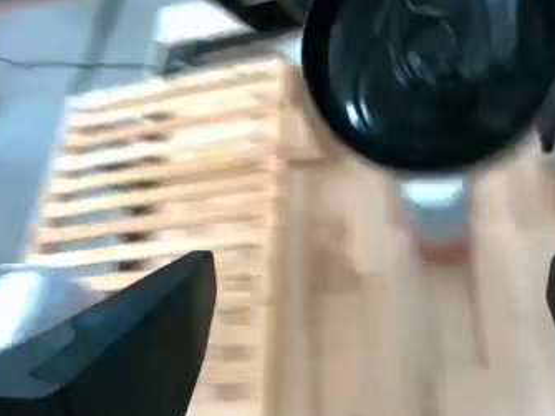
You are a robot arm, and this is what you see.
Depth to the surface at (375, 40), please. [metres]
0.112 metres
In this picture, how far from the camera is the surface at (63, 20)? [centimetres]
265.2 centimetres
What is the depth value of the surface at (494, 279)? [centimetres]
51.8 centimetres
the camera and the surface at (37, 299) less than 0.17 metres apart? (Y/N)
N
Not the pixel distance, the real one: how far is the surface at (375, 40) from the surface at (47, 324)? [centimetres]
28.5 centimetres
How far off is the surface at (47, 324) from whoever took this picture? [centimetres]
33.0 centimetres
